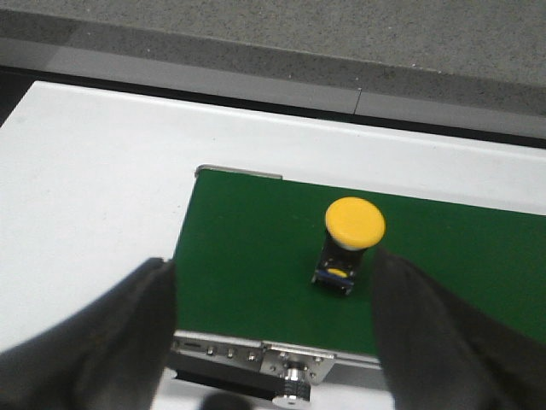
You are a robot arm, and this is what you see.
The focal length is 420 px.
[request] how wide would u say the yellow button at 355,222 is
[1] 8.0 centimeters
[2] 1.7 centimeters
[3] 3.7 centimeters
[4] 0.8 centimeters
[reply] 3
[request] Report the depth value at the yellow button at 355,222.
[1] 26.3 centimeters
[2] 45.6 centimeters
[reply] 1
